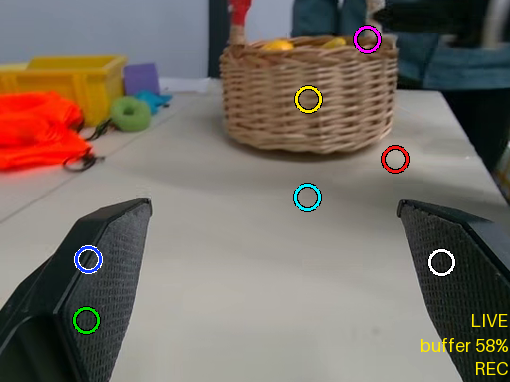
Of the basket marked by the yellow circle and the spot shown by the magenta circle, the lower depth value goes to the basket marked by the yellow circle.
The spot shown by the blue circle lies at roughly 6.5cm from the camera.
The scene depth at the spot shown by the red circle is 38.8cm.
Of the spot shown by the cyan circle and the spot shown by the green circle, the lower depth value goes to the spot shown by the green circle.
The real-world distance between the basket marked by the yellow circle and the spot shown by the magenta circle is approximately 14.8cm.
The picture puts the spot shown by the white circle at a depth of 8.3cm.
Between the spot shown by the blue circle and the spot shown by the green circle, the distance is 1.0cm.
